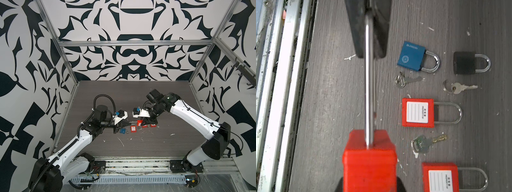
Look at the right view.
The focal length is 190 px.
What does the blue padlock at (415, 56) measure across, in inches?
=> 1.4in.
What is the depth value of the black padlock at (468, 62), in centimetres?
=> 28.1cm.
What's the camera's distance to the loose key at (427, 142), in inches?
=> 11.0in.
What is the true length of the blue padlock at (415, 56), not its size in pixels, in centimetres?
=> 6.3cm.
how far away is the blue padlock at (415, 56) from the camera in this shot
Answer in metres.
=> 0.288m.
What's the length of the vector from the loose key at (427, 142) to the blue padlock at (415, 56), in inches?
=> 4.8in.
